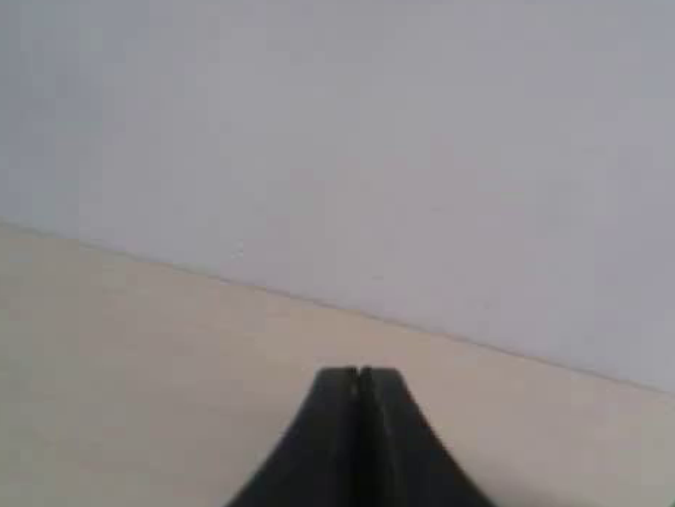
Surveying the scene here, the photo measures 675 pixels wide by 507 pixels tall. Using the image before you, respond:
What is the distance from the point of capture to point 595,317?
2.288ft

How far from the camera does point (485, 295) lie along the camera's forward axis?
684 mm

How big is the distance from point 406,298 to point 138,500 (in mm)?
337

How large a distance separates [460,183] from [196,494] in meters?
0.348

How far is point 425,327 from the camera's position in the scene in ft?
2.285

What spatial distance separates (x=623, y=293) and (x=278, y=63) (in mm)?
388

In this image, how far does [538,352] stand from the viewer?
71.1 cm

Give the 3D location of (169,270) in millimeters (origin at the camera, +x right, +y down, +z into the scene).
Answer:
(-156, 15, 677)

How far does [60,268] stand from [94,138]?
11.5cm

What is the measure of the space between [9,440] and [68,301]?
0.557ft

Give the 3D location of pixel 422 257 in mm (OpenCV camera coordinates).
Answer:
(79, 3, 666)

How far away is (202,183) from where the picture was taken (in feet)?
2.099

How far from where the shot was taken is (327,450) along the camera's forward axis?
8.7cm

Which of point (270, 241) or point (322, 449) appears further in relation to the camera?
point (270, 241)

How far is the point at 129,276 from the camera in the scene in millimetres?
644

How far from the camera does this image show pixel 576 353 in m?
0.713

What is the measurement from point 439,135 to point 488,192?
0.070 metres

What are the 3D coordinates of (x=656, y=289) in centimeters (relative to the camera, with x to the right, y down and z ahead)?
(30.5, 3.4, 68.7)

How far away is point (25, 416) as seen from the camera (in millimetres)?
448

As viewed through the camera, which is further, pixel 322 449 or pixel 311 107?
pixel 311 107
